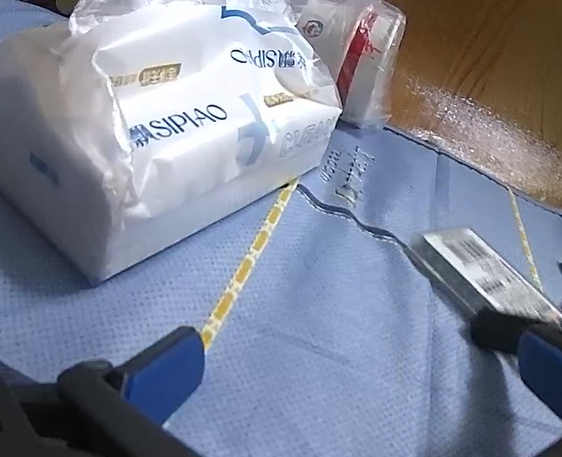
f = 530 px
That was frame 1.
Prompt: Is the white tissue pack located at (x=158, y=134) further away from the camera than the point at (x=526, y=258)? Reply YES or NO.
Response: NO

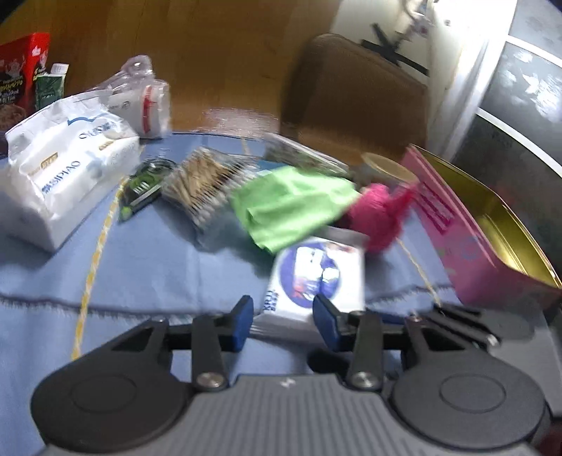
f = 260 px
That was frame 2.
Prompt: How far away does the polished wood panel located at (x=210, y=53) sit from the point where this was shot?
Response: 0.35 metres

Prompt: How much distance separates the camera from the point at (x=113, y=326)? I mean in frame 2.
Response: 0.13 metres

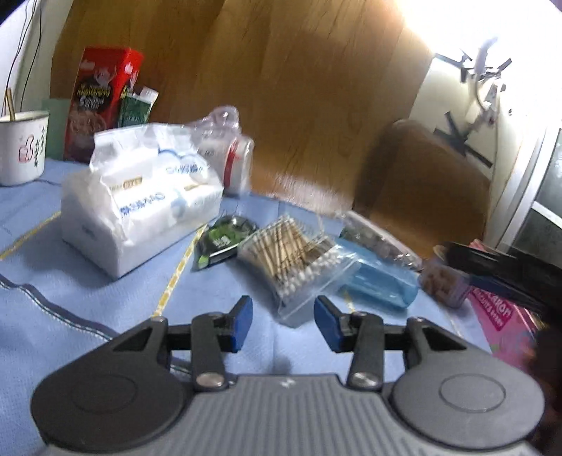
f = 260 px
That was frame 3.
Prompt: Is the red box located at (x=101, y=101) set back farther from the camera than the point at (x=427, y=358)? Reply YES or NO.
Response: YES

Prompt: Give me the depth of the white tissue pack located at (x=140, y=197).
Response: 0.17 metres

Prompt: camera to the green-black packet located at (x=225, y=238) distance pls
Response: 0.24 metres

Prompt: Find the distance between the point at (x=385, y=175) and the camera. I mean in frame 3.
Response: 0.47 metres

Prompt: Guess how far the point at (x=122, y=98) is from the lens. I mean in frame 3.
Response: 0.28 metres

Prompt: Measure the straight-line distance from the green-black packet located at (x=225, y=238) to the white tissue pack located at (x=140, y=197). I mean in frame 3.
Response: 0.09 metres

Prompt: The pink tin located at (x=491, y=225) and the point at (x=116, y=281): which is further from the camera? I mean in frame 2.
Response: The pink tin located at (x=491, y=225)

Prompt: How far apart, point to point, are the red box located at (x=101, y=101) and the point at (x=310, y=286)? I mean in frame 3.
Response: 0.37 metres

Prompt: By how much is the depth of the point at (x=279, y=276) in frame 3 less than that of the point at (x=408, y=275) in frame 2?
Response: 0.05 metres

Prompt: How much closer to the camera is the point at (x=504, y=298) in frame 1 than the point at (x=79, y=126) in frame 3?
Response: 0.04 metres

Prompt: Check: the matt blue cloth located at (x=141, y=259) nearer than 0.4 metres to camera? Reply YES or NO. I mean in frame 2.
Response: YES

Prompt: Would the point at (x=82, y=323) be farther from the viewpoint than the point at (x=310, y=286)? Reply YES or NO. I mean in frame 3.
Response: NO

